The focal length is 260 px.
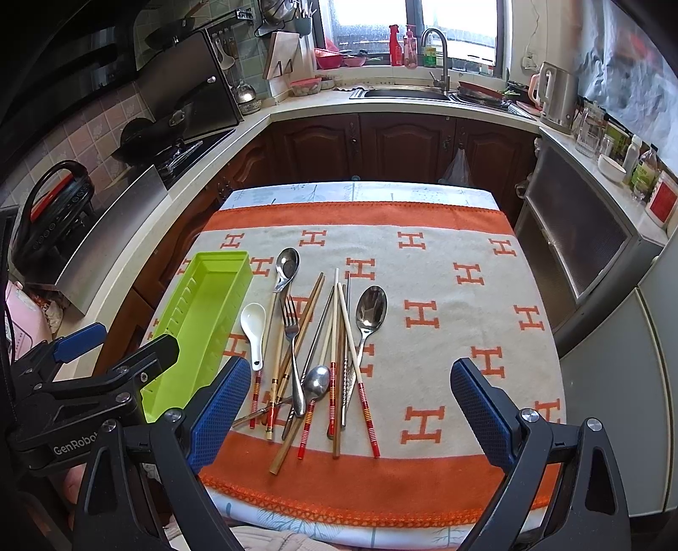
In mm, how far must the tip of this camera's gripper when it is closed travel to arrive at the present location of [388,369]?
196

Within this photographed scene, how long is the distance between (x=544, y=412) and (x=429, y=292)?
246 mm

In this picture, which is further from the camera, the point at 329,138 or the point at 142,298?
the point at 329,138

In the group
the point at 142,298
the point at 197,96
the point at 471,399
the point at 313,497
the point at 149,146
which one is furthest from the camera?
the point at 197,96

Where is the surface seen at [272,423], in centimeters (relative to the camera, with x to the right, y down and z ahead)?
(-9.1, 15.5, 26.5)

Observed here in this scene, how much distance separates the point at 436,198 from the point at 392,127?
0.52 m

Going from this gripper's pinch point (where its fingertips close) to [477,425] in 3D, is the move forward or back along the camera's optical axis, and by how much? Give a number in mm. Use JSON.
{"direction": "back", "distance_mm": 44}

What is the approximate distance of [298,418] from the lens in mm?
278

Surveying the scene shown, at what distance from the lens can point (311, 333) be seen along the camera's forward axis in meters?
0.35

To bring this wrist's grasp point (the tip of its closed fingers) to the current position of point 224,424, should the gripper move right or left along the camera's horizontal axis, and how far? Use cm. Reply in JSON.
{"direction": "left", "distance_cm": 5.1}

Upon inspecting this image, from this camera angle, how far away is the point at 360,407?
28.3cm

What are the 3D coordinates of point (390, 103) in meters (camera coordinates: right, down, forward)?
(0.145, -0.679, 0.756)

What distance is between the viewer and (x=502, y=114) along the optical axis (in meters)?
0.70

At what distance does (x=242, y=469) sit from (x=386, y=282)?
0.33m

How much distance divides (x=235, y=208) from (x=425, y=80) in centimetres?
124.9

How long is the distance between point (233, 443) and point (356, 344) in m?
0.21

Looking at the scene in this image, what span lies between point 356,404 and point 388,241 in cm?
27.7

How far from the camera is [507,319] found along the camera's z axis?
33.2cm

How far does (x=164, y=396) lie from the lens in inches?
11.59

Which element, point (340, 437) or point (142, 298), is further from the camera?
point (142, 298)

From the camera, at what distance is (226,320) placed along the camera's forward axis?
1.132 feet

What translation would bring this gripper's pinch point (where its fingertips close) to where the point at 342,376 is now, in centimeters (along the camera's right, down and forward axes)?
(-1.1, 6.8, 17.5)

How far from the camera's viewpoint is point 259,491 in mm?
222

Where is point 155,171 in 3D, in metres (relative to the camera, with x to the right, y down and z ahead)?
(-0.454, -0.277, 0.430)

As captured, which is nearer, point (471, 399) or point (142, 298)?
point (471, 399)

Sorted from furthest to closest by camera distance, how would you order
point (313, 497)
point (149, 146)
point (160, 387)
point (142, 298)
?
1. point (149, 146)
2. point (142, 298)
3. point (160, 387)
4. point (313, 497)

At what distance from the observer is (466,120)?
2.470 ft
